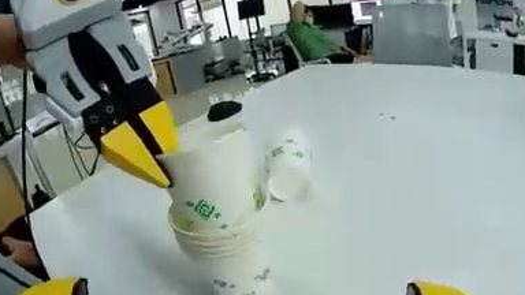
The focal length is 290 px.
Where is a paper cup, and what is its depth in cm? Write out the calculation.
Position in the image: (290, 150)
Edges: (289, 130), (289, 200)
Span in pixels = 200 − 130 = 70 px
True span ≈ 9.5 cm
Depth = focal length × true span / span in pixels = 290 × 9.5 / 70 = 39.4 cm
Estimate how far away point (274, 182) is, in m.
0.35
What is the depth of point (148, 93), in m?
0.18
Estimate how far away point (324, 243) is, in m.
0.28
